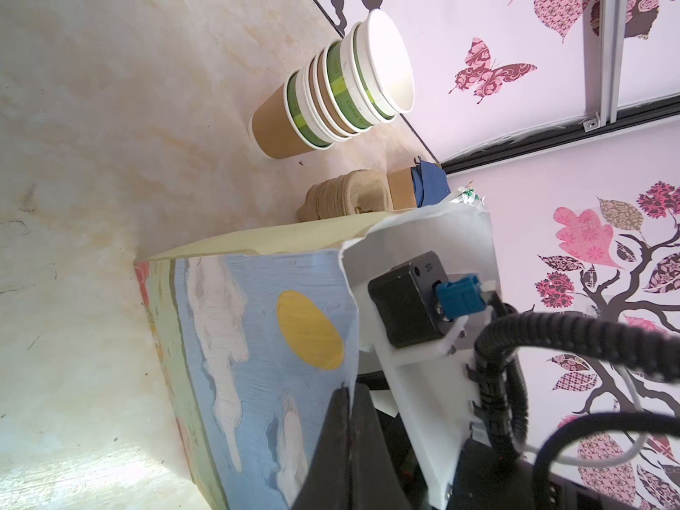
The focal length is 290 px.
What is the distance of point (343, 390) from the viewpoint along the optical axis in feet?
0.295

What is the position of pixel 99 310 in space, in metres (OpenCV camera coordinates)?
(-0.201, 0.043, 0.245)

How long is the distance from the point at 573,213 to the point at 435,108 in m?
0.445

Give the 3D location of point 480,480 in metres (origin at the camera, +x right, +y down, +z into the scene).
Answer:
(0.063, 0.093, 0.129)

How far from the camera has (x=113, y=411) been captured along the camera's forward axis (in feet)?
0.818

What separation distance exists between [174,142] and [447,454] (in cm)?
34.0

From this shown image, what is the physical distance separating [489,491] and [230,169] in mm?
352

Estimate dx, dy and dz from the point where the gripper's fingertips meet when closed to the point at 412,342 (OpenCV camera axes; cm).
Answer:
(2.9, -1.2, 2.6)

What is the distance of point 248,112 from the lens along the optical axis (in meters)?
0.370

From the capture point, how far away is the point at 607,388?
2.015 feet

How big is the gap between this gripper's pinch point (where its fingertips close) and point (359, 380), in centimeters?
10.3

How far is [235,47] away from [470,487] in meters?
0.460

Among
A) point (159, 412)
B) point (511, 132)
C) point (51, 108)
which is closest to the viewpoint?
point (51, 108)

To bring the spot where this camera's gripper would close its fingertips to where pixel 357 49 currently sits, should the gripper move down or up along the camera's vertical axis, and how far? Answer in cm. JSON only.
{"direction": "up", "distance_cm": 21.7}

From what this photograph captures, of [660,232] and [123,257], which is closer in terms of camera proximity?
[123,257]

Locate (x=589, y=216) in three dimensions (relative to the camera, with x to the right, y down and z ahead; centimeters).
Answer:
(63.1, -9.1, 69.8)

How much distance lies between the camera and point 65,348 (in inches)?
9.02

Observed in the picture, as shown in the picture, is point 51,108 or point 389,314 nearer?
point 389,314

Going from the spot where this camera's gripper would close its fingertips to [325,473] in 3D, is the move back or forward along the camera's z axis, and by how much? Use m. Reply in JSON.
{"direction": "back", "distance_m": 0.034}

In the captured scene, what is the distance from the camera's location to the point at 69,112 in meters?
0.238

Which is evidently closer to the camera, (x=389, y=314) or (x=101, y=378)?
(x=389, y=314)

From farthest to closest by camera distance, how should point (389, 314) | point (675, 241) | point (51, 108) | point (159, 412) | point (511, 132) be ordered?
point (511, 132) → point (675, 241) → point (159, 412) → point (51, 108) → point (389, 314)

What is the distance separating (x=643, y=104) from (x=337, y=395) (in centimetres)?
101.0

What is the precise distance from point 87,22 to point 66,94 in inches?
2.73

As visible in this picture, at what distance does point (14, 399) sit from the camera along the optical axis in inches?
8.24

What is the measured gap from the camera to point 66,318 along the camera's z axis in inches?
9.07

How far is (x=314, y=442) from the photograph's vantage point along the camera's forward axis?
10.8cm
